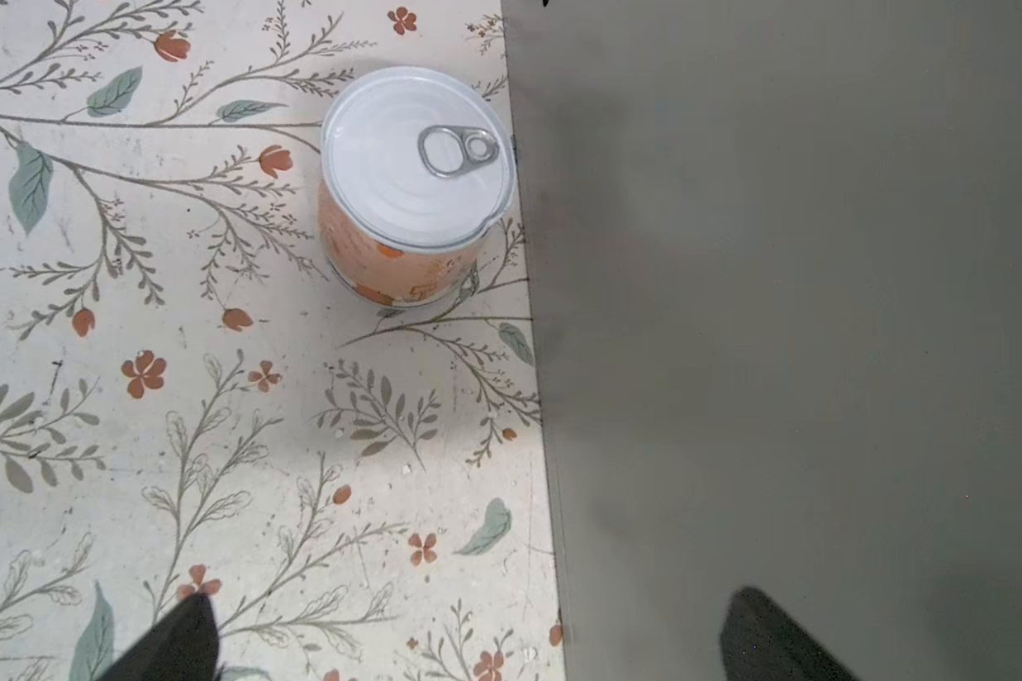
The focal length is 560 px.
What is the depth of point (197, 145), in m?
0.26
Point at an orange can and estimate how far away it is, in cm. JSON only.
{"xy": [415, 187], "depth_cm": 20.9}
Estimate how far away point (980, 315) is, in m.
0.09
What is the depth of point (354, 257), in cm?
22.4
